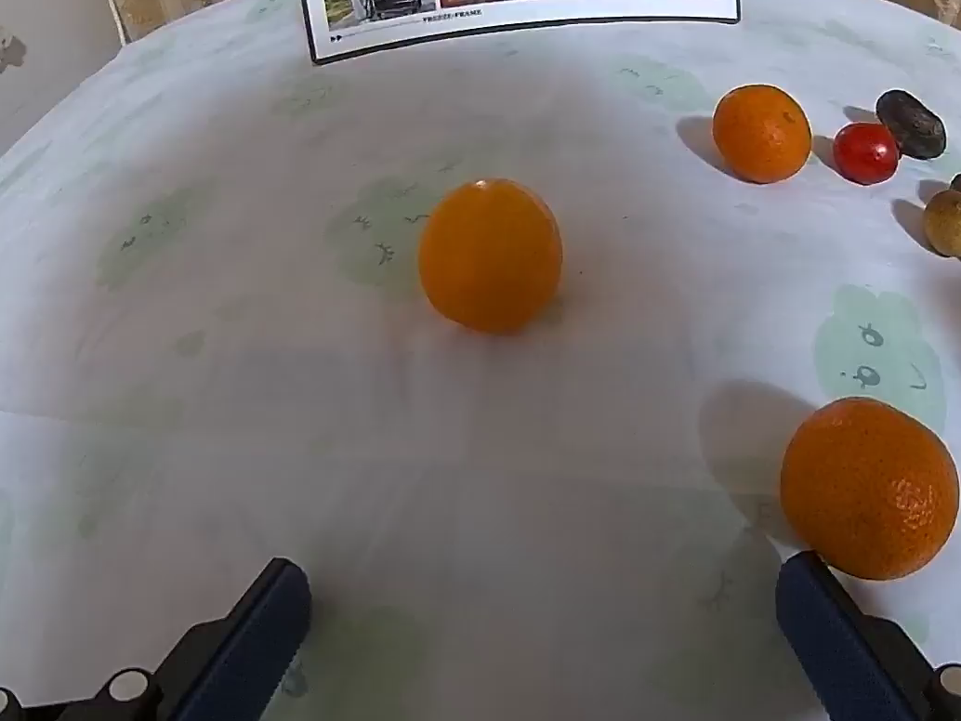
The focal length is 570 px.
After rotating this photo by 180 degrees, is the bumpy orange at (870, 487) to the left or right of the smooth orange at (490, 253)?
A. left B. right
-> A. left
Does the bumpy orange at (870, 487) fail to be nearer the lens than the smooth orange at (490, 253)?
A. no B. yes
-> A. no
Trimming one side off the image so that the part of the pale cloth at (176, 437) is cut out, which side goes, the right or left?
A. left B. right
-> A. left
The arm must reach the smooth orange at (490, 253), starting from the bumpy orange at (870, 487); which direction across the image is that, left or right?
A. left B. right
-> A. left
